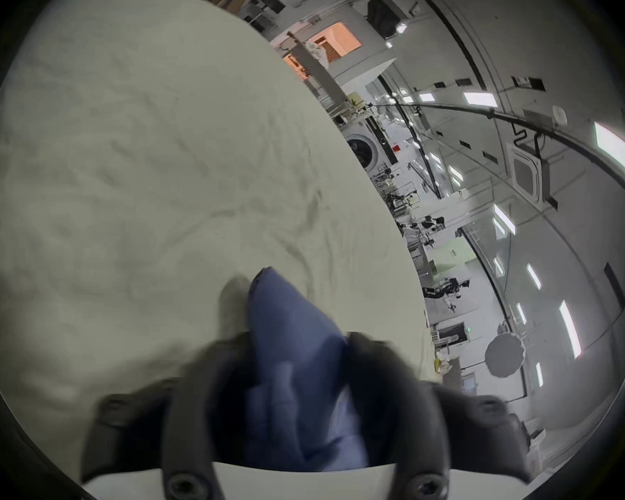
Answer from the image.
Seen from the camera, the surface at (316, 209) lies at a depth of 0.246 m.
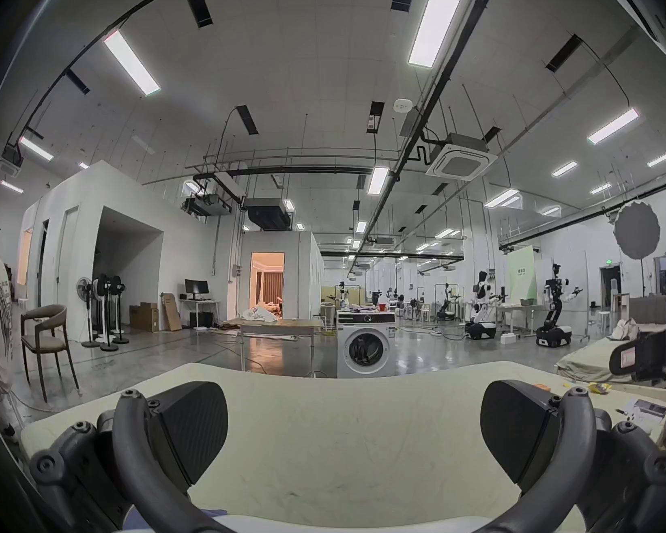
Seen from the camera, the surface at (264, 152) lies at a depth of 6.464 m.
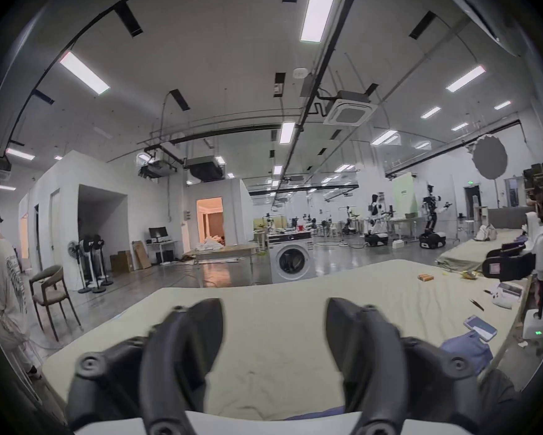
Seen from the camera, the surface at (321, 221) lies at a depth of 8.835 m.
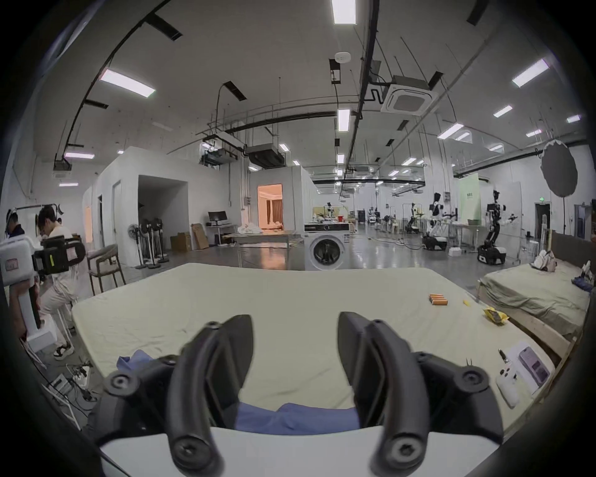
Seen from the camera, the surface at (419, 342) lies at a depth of 0.398 m.
